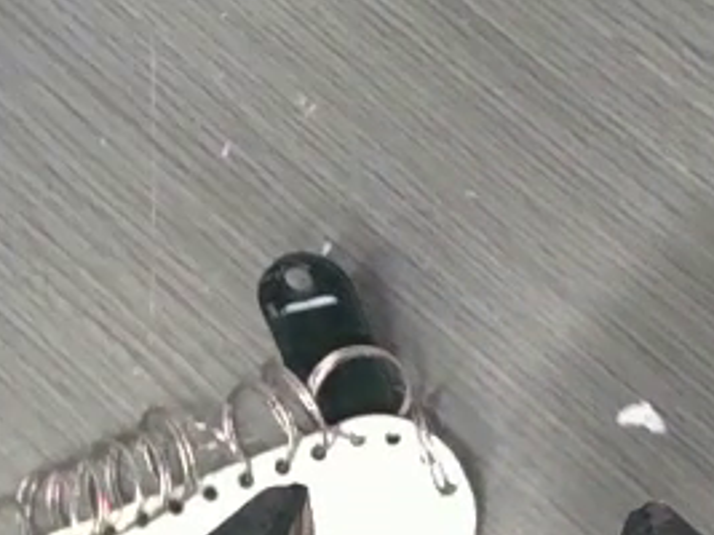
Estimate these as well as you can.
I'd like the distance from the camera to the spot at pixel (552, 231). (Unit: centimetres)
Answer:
Roughly 25.7 centimetres.
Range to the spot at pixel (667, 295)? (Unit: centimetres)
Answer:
24.8 centimetres or so.
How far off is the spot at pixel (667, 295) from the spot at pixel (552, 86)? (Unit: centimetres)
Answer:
Just about 5.3 centimetres.
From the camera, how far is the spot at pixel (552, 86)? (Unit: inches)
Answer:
I'd estimate 10.2 inches.
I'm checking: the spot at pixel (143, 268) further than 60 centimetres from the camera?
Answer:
Nope.
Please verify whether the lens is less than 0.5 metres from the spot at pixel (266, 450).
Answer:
Yep.
